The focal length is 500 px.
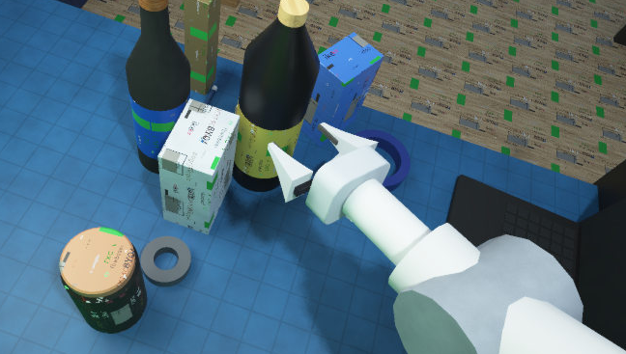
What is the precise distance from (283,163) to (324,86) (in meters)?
0.28

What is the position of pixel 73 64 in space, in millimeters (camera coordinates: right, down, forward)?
(-391, -185, 794)

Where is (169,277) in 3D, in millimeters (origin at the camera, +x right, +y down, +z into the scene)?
(-184, 128, 631)

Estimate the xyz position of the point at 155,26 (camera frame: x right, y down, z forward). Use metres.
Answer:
(-0.167, -0.159, 0.517)

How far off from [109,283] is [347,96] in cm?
41.4

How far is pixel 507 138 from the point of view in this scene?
6.494ft

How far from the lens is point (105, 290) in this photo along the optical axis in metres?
0.48

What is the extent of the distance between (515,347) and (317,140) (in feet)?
1.66

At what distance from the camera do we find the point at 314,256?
2.330 feet

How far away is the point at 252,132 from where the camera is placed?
0.63 meters

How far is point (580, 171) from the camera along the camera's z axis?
6.454ft

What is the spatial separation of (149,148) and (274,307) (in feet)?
0.90

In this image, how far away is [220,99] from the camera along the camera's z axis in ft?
2.69

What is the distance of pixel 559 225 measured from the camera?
81.3 centimetres

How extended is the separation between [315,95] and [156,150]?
24.2 cm

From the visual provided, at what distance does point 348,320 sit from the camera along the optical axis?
673 millimetres

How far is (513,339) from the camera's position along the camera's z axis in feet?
1.16
